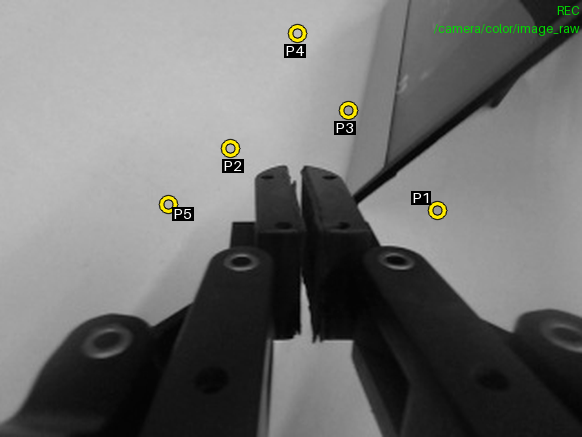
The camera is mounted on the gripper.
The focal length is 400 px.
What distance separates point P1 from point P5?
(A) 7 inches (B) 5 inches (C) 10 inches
(B) 5 inches

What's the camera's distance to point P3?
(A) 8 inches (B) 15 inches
(A) 8 inches

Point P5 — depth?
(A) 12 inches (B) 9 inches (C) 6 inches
(C) 6 inches

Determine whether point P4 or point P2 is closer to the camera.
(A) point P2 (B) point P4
(A) point P2

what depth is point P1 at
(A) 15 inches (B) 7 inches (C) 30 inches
(B) 7 inches

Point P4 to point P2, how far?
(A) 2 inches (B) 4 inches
(B) 4 inches

